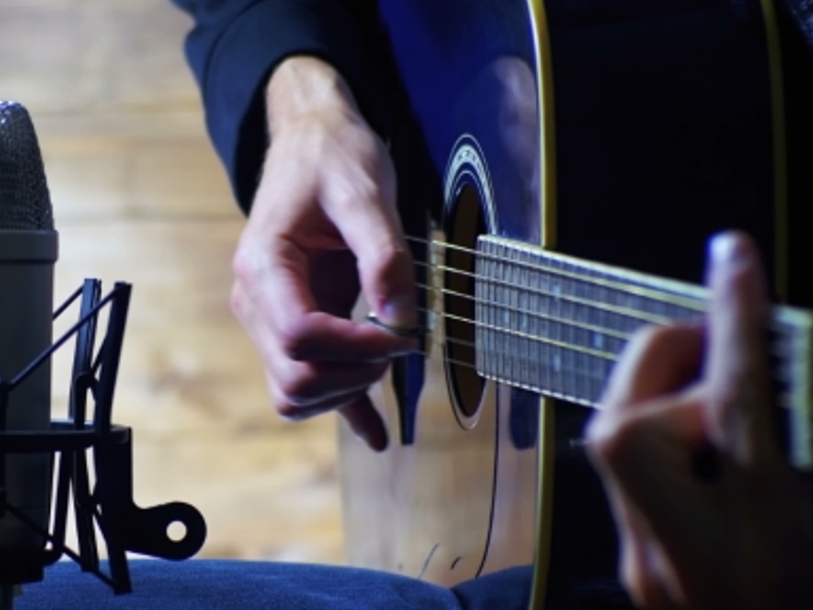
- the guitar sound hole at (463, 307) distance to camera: 38.4 inches
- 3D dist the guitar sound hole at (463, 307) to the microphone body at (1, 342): 12.2 inches
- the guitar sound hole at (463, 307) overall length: 4.5 inches
